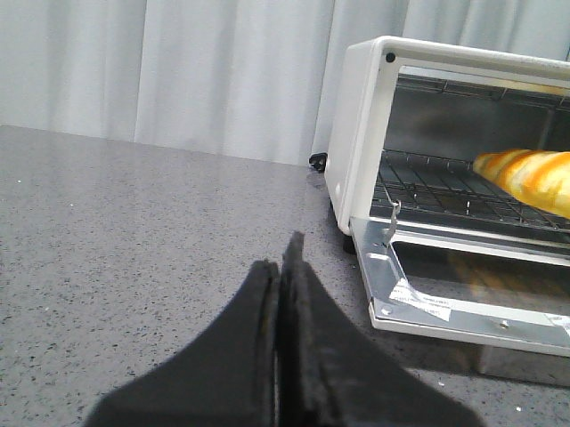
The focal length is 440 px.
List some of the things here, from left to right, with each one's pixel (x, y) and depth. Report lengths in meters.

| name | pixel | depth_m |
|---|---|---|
| white toaster oven | [407, 270] | 0.412 |
| yellow orange bread | [540, 179] | 0.382 |

